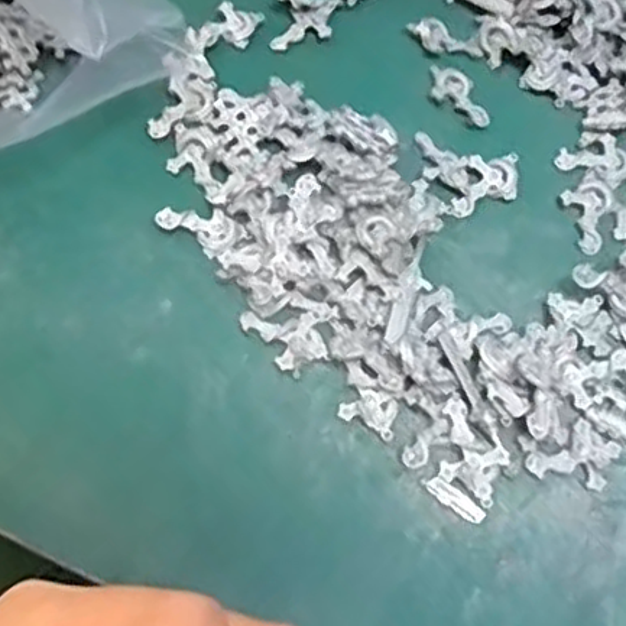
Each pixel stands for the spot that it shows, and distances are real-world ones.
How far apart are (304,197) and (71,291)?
0.14 m

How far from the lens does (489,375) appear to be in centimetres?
46.0

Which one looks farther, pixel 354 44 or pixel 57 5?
pixel 354 44

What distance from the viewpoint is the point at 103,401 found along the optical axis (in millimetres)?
454

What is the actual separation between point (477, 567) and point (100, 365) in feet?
0.68

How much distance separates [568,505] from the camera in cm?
44.8

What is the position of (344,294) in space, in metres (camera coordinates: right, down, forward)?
(0.017, -0.011, 0.482)

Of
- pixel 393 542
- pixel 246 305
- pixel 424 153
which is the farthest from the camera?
pixel 424 153

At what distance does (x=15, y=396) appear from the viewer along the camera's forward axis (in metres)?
0.45

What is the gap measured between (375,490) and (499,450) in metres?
0.06

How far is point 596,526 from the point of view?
446 mm

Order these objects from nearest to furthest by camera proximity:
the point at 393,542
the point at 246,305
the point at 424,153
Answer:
the point at 393,542
the point at 246,305
the point at 424,153

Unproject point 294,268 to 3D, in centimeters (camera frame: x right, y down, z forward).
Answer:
(-1.0, -2.5, 48.1)

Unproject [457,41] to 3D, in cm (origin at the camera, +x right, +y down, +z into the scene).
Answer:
(9.4, -17.8, 57.4)

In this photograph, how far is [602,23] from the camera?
55.8cm

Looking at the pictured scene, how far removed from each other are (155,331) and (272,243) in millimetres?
78

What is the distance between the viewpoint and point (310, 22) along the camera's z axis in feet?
1.87

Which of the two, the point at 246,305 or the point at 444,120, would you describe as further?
the point at 444,120

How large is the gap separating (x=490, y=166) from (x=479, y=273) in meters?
0.07

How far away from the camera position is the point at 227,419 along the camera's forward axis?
1.492ft

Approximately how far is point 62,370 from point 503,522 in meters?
0.23

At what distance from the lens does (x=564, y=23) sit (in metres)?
0.56
